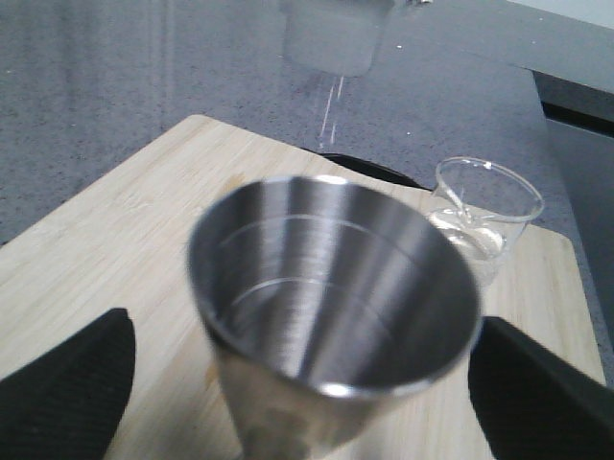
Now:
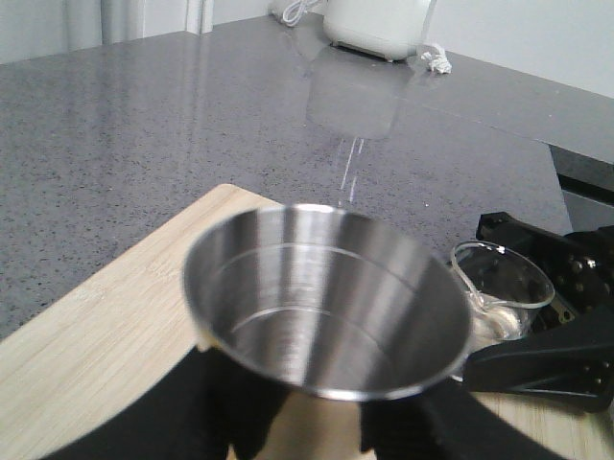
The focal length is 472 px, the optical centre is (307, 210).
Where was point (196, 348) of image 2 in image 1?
on the gripper
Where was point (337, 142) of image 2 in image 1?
[314, 73]
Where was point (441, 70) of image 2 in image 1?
[423, 0]
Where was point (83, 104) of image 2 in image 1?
[40, 39]
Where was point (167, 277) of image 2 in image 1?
[136, 209]
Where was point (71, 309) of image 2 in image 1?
[32, 243]
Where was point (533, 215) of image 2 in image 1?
[517, 140]
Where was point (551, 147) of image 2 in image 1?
[534, 73]
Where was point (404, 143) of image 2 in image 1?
[385, 72]
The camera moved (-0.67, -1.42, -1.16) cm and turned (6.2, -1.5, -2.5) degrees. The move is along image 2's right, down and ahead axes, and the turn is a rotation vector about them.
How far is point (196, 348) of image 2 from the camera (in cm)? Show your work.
In image 1: it moves with the camera, so can't triangulate
Depth by eye ≈ 9.3 cm
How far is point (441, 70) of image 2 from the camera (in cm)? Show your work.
In image 1: (423, 0)
Lens distortion: small
Corrected for the turn = (423, 0) rotated by (-6.2, 1.5, 2.5) degrees = (439, 63)
Disparity in y = 63 - 70 = -7 px, too small to triangulate
Depth by eye ≈ 99.1 cm
